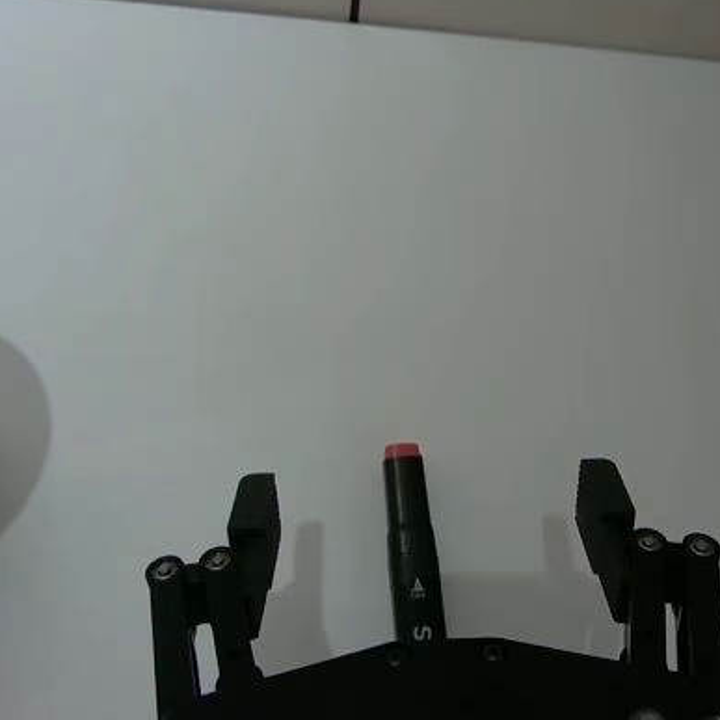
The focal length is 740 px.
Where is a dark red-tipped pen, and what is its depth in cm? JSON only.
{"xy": [412, 544], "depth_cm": 23.8}
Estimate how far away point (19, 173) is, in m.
0.309
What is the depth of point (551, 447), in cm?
28.4
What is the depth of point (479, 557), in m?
0.257
